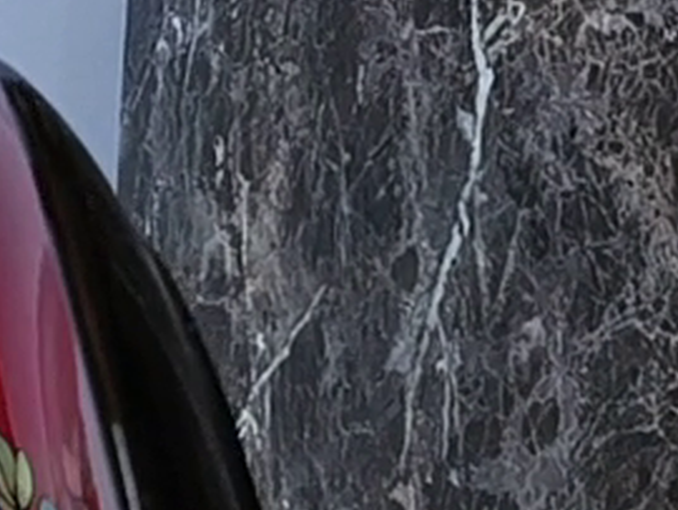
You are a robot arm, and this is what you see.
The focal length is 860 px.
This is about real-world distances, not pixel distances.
* **point 370,129 to point 53,43 straight line:** 35.8 cm
* **point 450,227 / point 156,415 distance:** 23.1 cm
* **point 357,330 distance from point 528,501:** 10.9 cm
